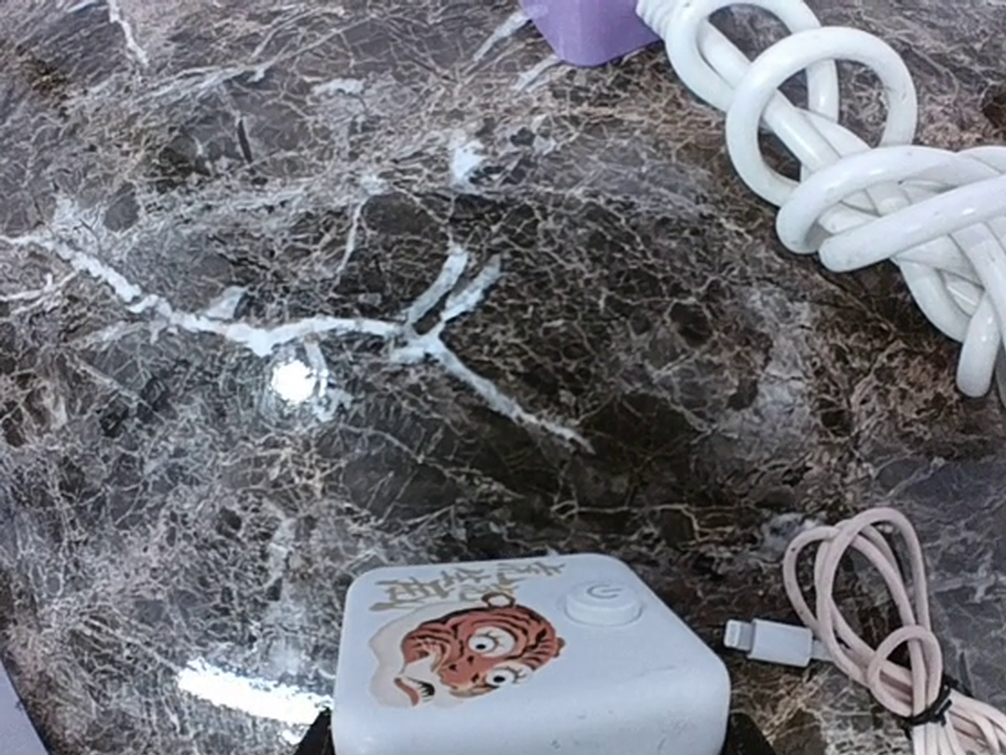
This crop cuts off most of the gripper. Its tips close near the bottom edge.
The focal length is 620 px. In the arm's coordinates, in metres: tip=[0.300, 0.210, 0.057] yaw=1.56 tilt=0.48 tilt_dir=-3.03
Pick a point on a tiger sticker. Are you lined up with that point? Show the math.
Tiger sticker: at (447, 652)
Going straight down, the gripper lands at: (564, 751)
Error right in the picture ≈ -0.015 m
Error up in the picture ≈ 0.022 m
Picture right, in the arm's axes = (cos(yaw), sin(yaw)) = (cos(1.56), sin(1.56)) = (0.011, 1.000)
Picture up, in the arm's axes = (-sin(yaw), cos(yaw)) = (-1.000, 0.011)
Move = error right × picture right + error up × picture up = -0.015 × (0.011, 1.000) + 0.022 × (-1.000, 0.011) = (-0.022, -0.015) m
New position = tip + move = (0.300, 0.210) + (-0.022, -0.015) = (0.278, 0.195) m
Length of the move = √((-0.022)² + (-0.015)²) = 0.027 m
Lined up (within 0.02 m)? 0.027 ≥ 0.02, so no
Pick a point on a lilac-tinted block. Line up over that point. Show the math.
Lilac-tinted block: at (588, 31)
Going straight down, the gripper lands at: (564, 751)
Error right in the picture ≈ 0.005 m
Error up in the picture ≈ 0.149 m
Picture right, in the arm's axes = (cos(yaw), sin(yaw)) = (cos(1.56), sin(1.56)) = (0.011, 1.000)
Picture up, in the arm's axes = (-sin(yaw), cos(yaw)) = (-1.000, 0.011)
Move = error right × picture right + error up × picture up = 0.005 × (0.011, 1.000) + 0.149 × (-1.000, 0.011) = (-0.149, 0.007) m
New position = tip + move = (0.300, 0.210) + (-0.149, 0.007) = (0.151, 0.217) m
Length of the move = √((-0.149)² + 0.007²) = 0.149 m
Lined up to begin with (within 0.02 m)? 0.149 ≥ 0.02, so no
